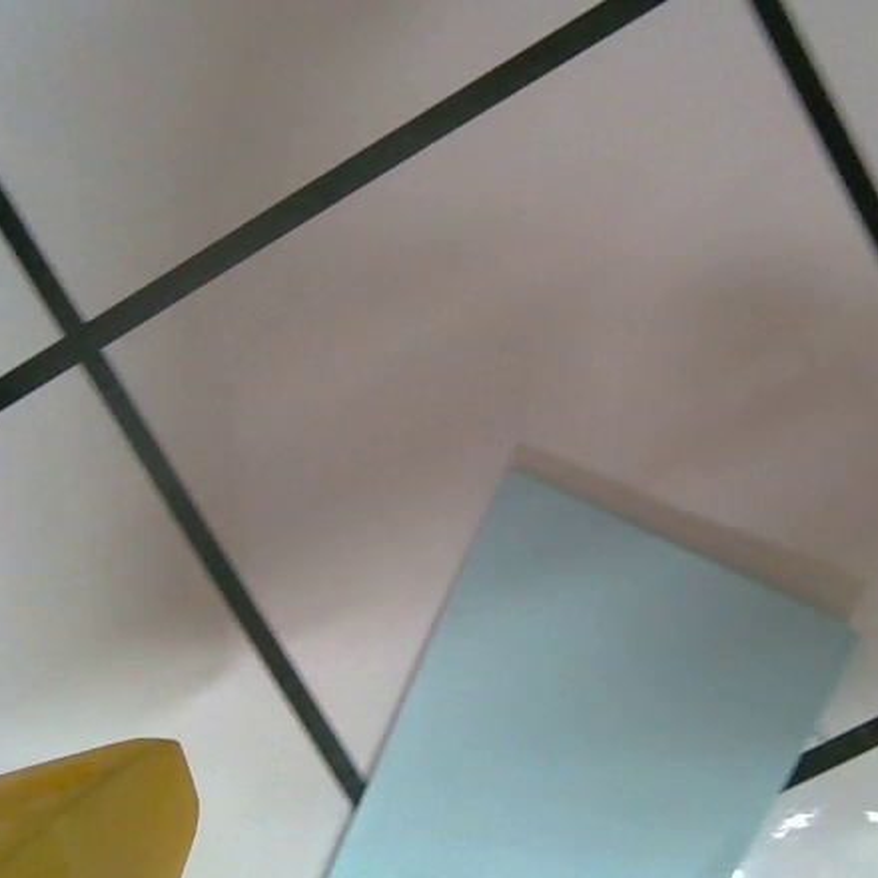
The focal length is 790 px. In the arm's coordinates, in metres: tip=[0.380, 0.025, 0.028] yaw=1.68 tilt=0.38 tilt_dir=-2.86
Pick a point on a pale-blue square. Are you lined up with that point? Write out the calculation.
Pale-blue square: pixel (589, 759)
Going straight down, the gripper lands at: (582, 721)
Gap right in the image ≈ 0.000 m
Gap up in the image ≈ -0.006 m
Image right, in the arm's axes = (cos(yaw), sin(yaw)) = (cos(1.68), sin(1.68)) = (-0.109, 0.994)
Image up, in the arm's axes = (-sin(yaw), cos(yaw)) = (-0.994, -0.109)
Move = gap right × image right + gap up × image up = 0.000 × (-0.109, 0.994) + (-0.006) × (-0.994, -0.109) = (0.006, 0.001) m
Target = tip + move = (0.380, 0.025) + (0.006, 0.001) = (0.386, 0.026) m
Length of the move = √(0.006² + 0.001²) = 0.006 m
Lined up (within 0.02 m)? 0.006 < 0.02, so yes
